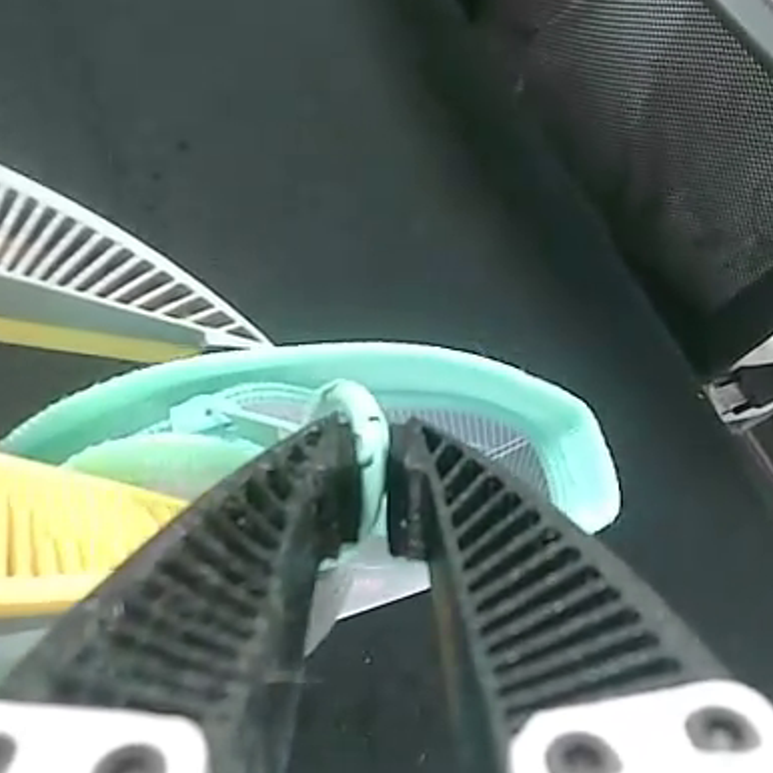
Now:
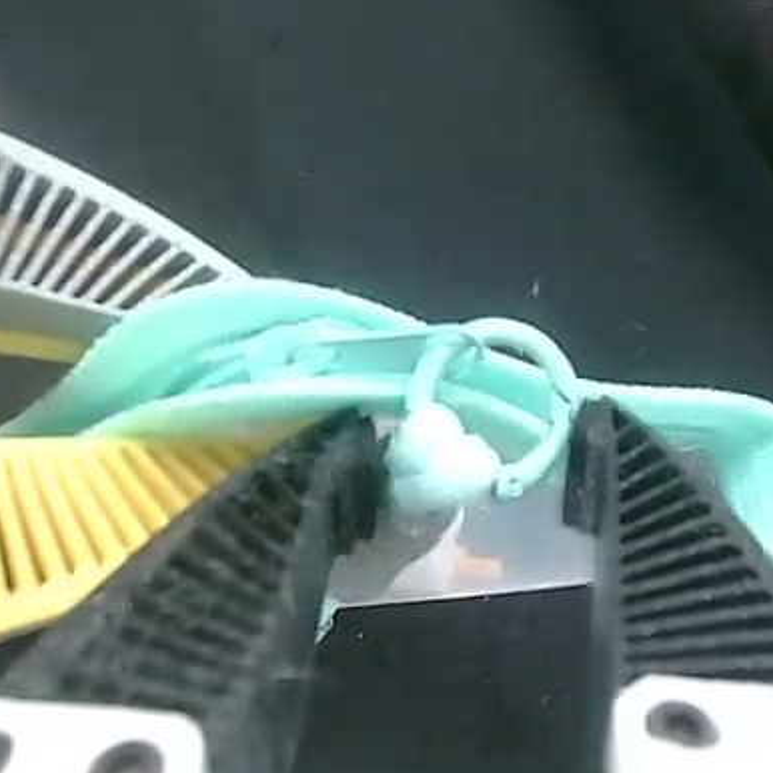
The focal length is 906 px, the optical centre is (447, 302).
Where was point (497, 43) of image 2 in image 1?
[392, 156]
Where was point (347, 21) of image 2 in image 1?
[256, 132]
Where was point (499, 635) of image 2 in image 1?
[382, 692]
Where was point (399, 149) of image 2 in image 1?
[301, 246]
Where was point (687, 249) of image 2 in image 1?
[559, 341]
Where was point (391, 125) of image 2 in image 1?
[294, 225]
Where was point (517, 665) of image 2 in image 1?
[398, 720]
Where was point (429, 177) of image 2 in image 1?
[328, 272]
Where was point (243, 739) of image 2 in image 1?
on the gripper
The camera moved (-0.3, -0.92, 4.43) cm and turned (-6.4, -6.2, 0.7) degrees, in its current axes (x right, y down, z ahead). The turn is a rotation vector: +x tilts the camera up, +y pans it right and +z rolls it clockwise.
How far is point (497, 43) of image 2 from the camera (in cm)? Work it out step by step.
In image 1: (392, 156)
Lens distortion: small
Corrected for the turn = (392, 156) rotated by (6.4, 6.2, -0.7) degrees = (488, 50)
Disparity in x = 488 - 497 = -9 px, too small to triangulate
Estimated depth ≈ 48.1 cm
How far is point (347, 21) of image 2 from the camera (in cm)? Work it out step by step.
In image 1: (256, 132)
Lens distortion: small
Corrected for the turn = (256, 132) rotated by (6.4, 6.2, -0.7) degrees = (350, 30)
Disparity in y = 30 - 21 = 9 px, too small to triangulate
Estimated depth ≈ 44.9 cm
